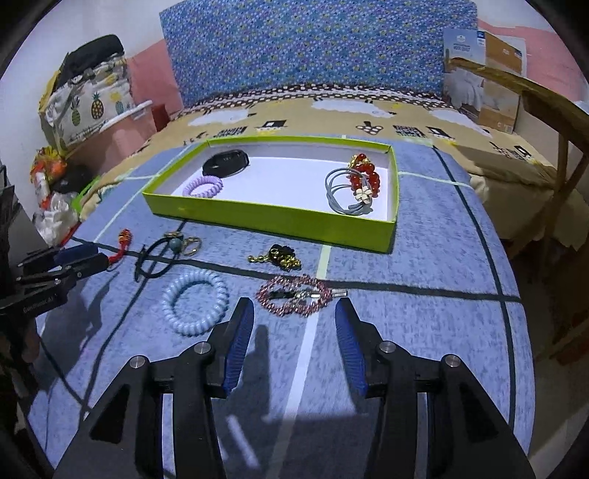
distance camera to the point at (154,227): 23.0 cm
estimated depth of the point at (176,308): 15.4 cm
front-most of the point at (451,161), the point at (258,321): The point at (258,321)
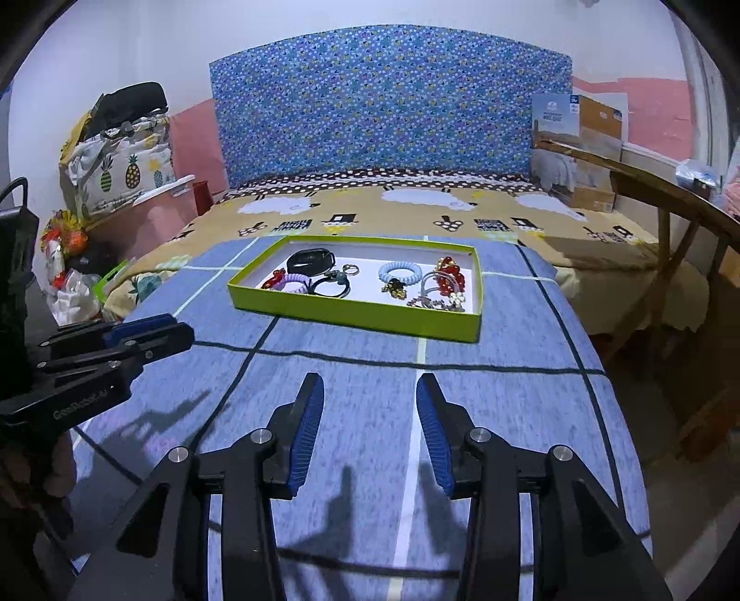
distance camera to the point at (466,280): 33.9 cm
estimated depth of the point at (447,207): 84.5 cm
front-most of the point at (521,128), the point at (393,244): The point at (393,244)
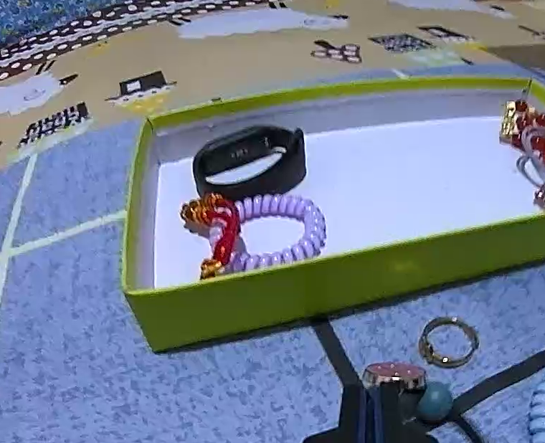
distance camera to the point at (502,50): 65.2 cm
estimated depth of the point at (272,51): 67.2 cm
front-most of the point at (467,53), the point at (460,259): The point at (460,259)
